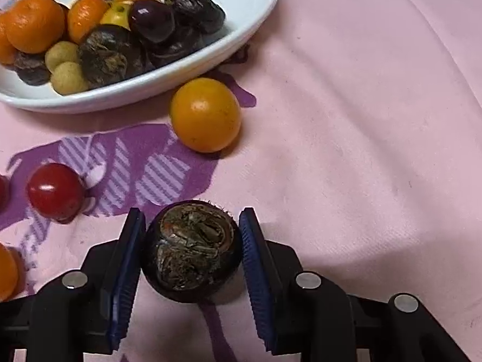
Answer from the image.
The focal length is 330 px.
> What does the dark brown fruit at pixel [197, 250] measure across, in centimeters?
3.2 cm
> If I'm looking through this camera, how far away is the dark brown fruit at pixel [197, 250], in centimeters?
10.4 cm
